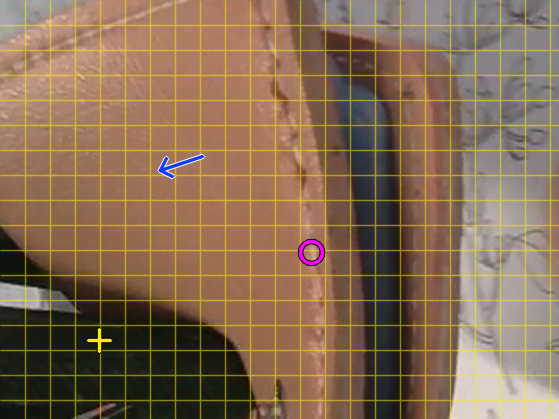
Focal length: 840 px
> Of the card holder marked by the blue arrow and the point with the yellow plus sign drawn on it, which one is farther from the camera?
the point with the yellow plus sign drawn on it
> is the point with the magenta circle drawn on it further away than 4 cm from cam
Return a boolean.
true
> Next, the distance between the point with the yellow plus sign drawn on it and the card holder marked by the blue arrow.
roughly 3.7 cm
